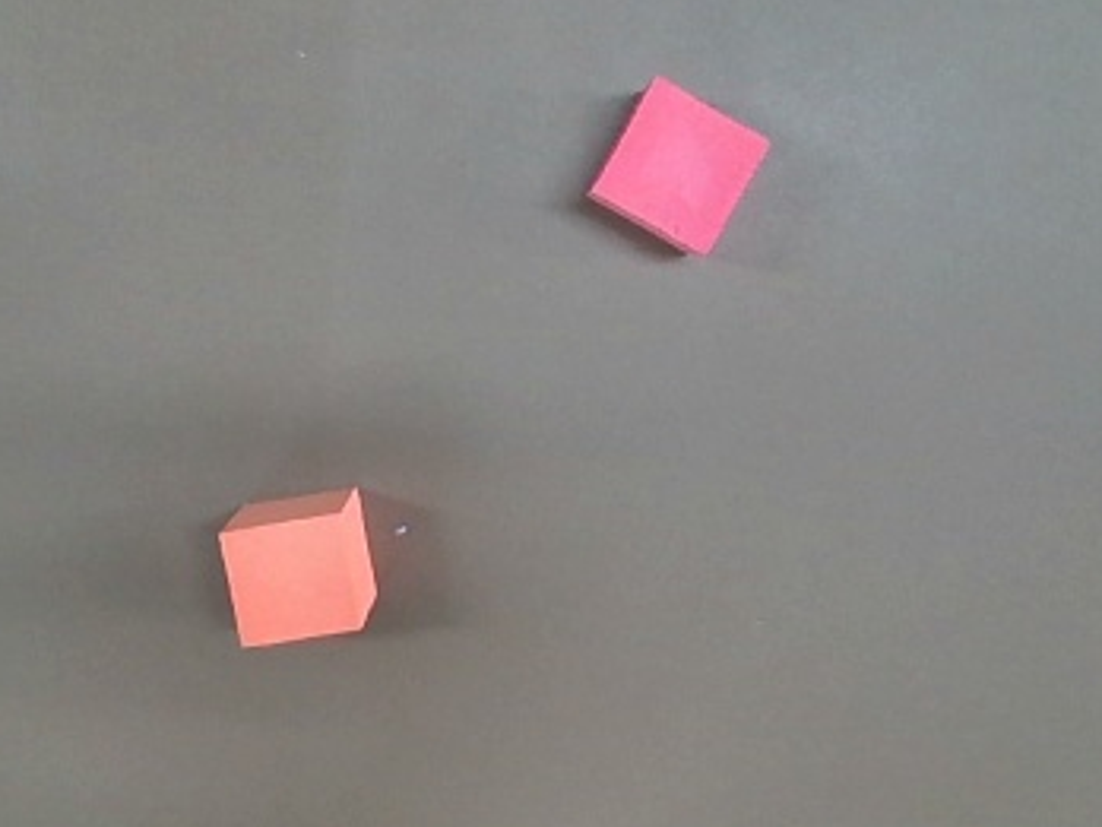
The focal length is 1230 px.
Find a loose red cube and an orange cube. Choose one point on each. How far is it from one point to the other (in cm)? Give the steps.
Loose red cube: pixel (679, 166), depth ≈ 56.2 cm
Orange cube: pixel (296, 568), depth ≈ 59.5 cm
Difference in the image plane ≈ 26.0 cm
Depth difference = 59.5 − 56.2 = 3.3 cm
Total distance = √(difference in the image plane² + depth difference²) = √(26.0² + 3.3²) = 26.2 cm
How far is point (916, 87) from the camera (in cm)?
60.7
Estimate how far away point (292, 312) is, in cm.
63.5
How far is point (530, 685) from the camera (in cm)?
66.3
